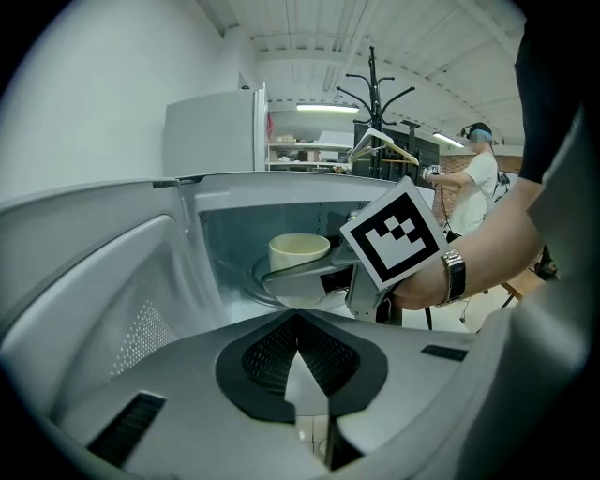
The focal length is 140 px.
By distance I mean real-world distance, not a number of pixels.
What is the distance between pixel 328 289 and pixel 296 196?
106 millimetres

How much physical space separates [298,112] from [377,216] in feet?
12.584

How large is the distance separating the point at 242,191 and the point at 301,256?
0.302 ft

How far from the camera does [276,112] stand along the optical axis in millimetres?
2662

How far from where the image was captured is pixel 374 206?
0.315 ft

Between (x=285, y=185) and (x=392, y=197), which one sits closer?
(x=392, y=197)

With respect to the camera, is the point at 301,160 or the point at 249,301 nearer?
the point at 249,301

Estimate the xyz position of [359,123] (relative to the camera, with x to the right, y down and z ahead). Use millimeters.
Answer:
(341, -599, 597)

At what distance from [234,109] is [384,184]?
73.4 centimetres

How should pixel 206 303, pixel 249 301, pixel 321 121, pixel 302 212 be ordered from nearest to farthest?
pixel 206 303
pixel 249 301
pixel 302 212
pixel 321 121

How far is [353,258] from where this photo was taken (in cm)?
12.0

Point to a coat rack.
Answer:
(375, 85)

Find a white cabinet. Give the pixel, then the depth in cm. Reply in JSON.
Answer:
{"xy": [216, 131], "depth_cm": 52.8}

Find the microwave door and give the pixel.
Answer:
(123, 308)

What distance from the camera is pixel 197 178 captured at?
107 mm

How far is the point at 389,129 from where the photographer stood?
1.175 m

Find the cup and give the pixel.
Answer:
(298,251)

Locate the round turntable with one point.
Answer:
[262,282]

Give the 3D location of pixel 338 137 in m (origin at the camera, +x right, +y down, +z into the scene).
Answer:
(1.033, -2.345, 2.891)

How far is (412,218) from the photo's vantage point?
83 millimetres

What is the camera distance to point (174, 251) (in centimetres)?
8.3

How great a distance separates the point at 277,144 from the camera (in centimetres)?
266.6

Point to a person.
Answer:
(483,168)
